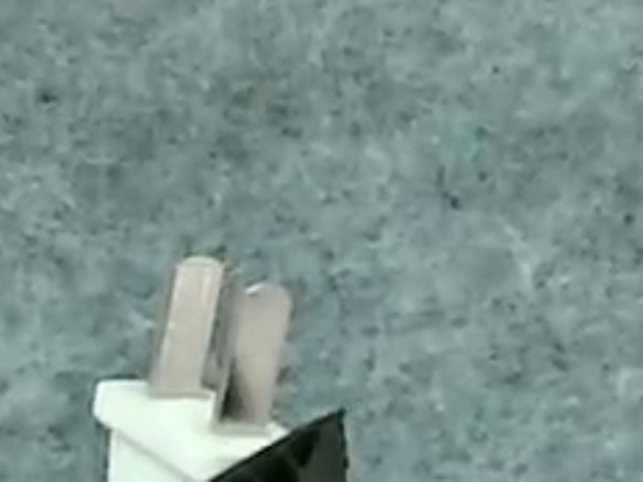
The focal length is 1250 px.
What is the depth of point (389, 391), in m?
0.136
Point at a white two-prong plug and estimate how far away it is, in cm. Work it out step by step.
Pixel: (178, 422)
Edges: (95, 398), (272, 407)
Size in the image = √((272 − 95)² + (407 − 398)²) = 177 px
True size ≈ 1.8 cm
Depth = focal length × true size / size in the image = 1250 × 1.8 / 177 = 12.7 cm
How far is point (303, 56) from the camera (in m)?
0.138
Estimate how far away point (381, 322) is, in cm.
13.6
